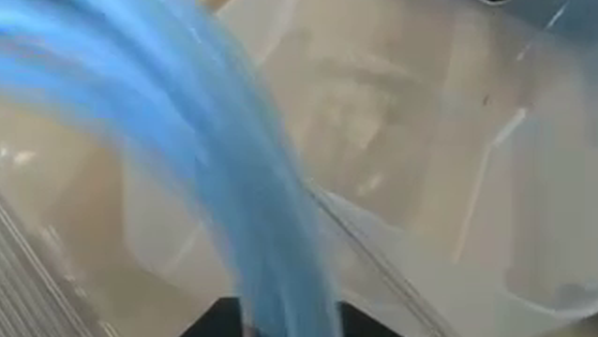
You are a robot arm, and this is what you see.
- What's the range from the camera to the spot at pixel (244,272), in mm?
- Roughly 89 mm from the viewpoint.
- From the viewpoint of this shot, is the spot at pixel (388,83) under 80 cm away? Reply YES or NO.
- YES
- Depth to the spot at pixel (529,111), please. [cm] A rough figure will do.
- About 34 cm.
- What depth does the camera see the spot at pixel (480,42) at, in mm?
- 370 mm, roughly.
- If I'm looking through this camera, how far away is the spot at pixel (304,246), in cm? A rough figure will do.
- Approximately 9 cm.
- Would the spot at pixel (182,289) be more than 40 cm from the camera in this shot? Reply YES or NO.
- NO
